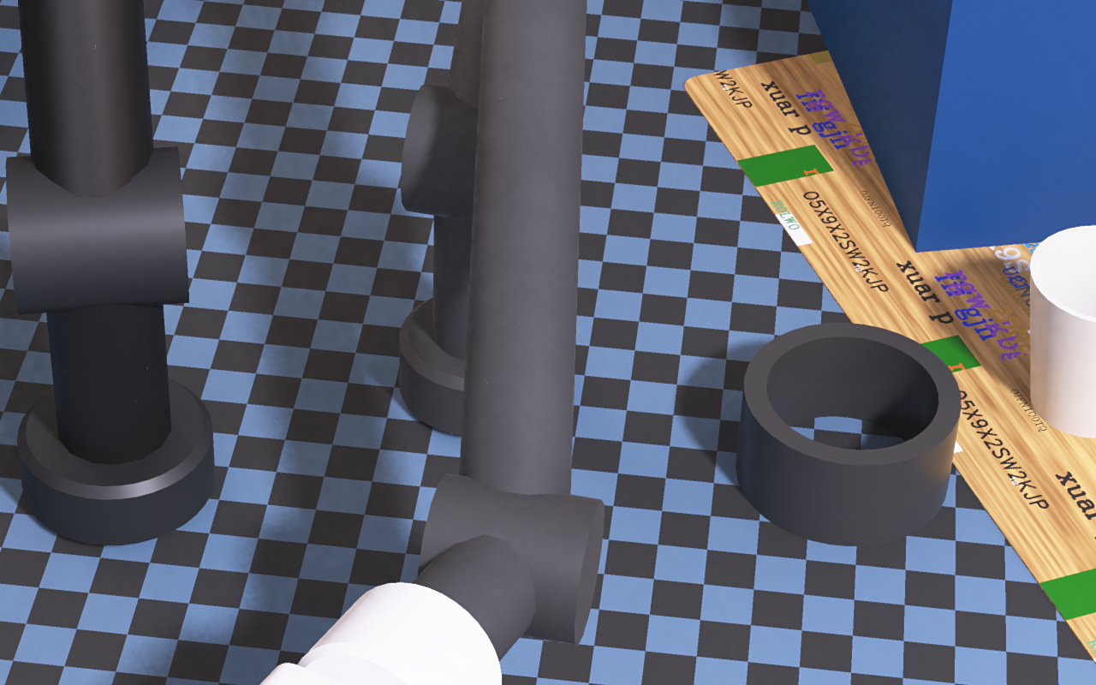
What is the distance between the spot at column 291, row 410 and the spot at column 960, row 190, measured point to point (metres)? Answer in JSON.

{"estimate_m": 0.35}

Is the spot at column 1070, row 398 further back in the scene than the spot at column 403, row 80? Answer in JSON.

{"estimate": false}

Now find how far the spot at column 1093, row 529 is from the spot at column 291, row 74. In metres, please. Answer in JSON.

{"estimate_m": 0.50}

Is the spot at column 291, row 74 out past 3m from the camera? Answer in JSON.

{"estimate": false}

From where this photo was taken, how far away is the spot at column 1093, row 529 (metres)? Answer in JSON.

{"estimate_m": 1.28}

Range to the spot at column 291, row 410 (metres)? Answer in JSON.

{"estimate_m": 1.32}

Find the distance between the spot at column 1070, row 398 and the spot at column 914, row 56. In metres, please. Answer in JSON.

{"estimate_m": 0.20}

